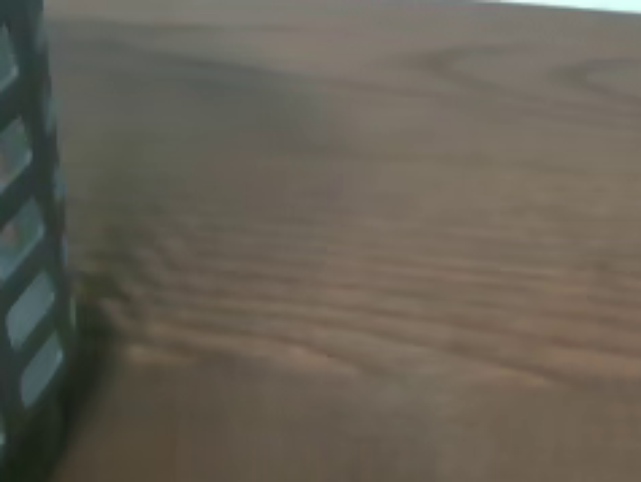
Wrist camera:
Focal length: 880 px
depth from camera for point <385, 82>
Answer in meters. around 0.493 meters
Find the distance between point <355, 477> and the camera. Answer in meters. around 0.289 meters
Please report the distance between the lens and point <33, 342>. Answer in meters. around 0.257 meters
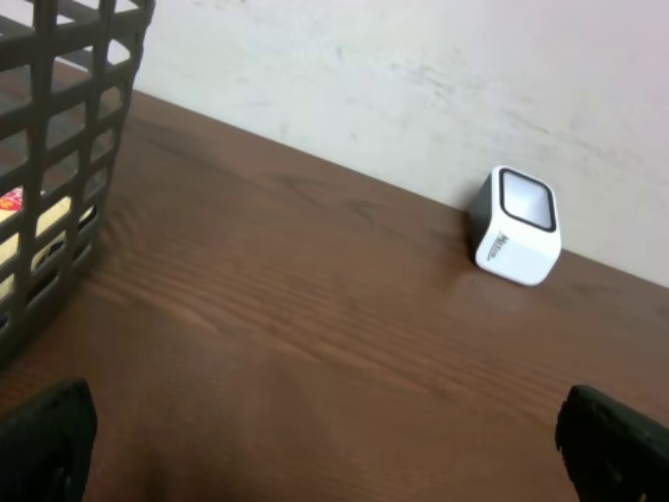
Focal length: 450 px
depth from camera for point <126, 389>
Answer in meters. around 0.253 meters
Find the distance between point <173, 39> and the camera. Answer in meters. around 0.539 meters
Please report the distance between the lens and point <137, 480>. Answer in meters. around 0.220 meters
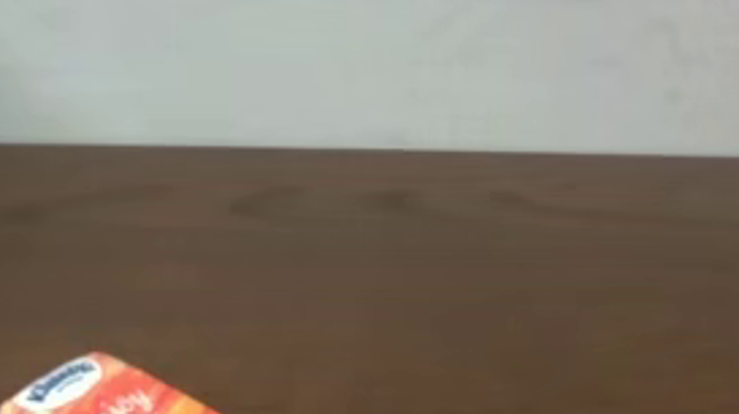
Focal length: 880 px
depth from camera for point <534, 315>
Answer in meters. around 0.444 meters
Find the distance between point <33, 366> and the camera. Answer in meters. around 0.374 meters
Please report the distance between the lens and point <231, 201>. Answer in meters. around 0.532 meters
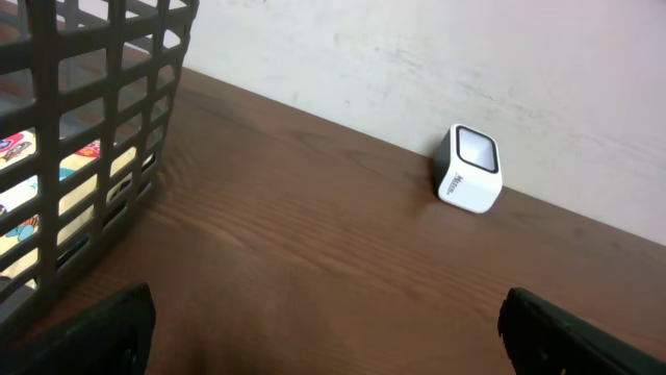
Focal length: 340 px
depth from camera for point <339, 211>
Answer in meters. around 0.402 meters
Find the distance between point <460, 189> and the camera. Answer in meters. around 0.498 meters
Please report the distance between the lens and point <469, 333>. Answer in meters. around 0.323 meters
